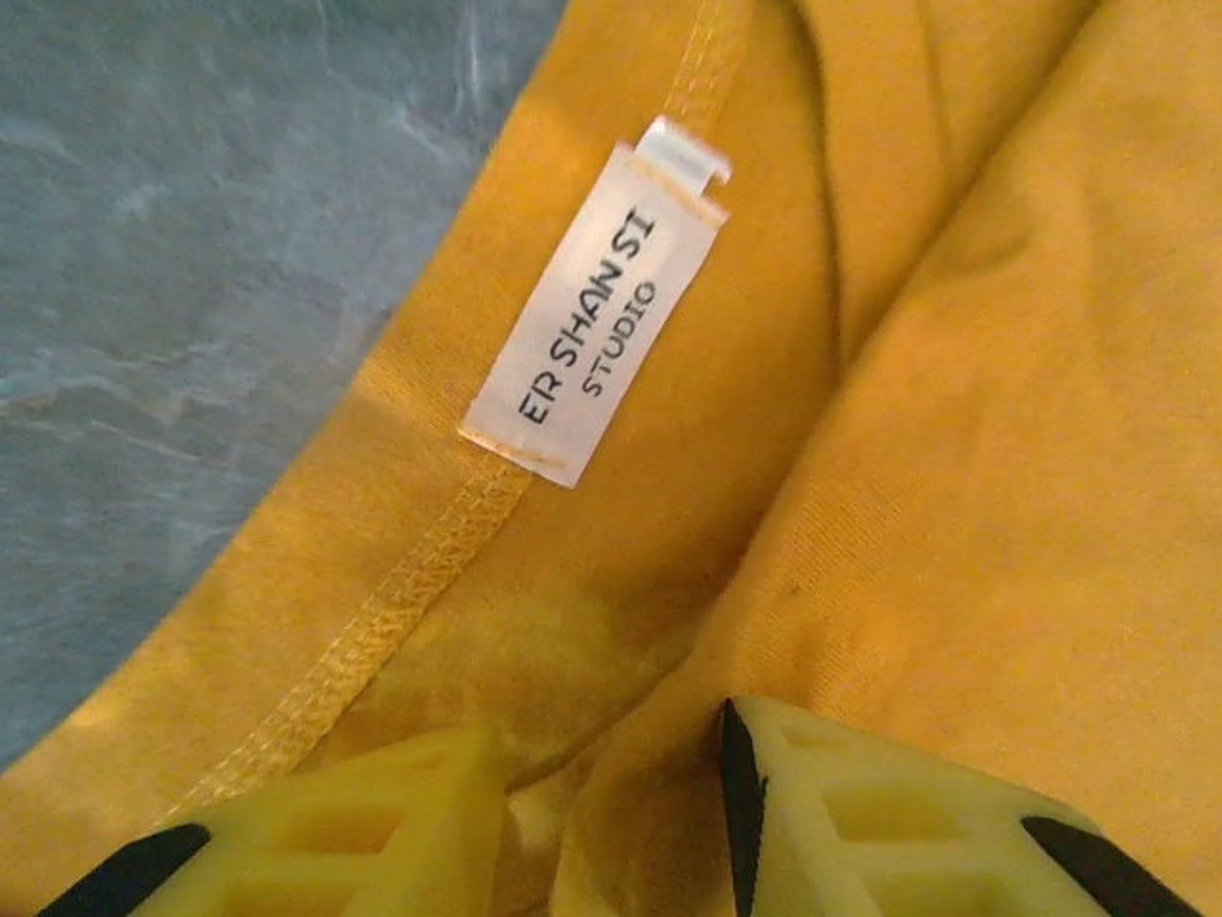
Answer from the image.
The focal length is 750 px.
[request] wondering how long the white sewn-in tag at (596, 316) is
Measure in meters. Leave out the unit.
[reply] 0.047
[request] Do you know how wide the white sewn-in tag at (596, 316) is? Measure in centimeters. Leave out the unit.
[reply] 1.7
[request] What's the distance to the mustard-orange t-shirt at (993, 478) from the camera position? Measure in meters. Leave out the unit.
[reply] 0.100
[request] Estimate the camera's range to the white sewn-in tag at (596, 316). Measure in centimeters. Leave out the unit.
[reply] 9.7
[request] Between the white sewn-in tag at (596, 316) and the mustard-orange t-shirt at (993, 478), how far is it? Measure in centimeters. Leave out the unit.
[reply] 5.7
